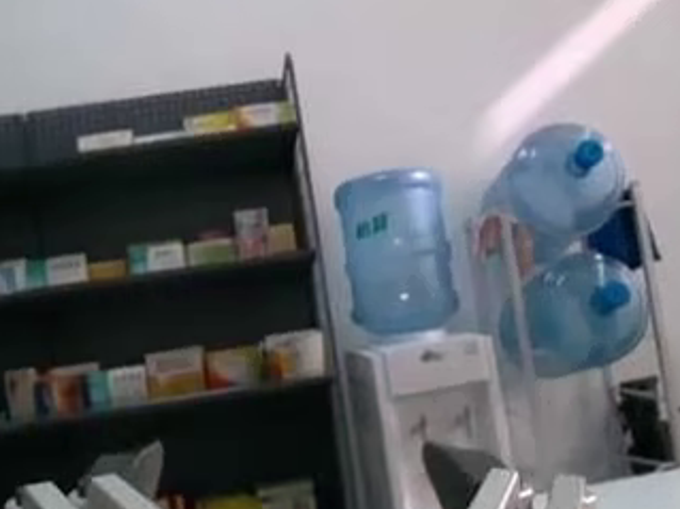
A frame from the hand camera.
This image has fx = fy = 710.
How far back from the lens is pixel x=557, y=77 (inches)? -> 84.0 in
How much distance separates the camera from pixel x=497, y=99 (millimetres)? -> 2101 mm
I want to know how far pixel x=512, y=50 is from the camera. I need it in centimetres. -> 211.9 cm
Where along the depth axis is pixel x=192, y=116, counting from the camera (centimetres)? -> 193.8 cm
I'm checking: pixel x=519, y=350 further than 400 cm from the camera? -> nope
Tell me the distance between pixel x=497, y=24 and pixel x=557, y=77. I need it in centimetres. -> 23.1 cm
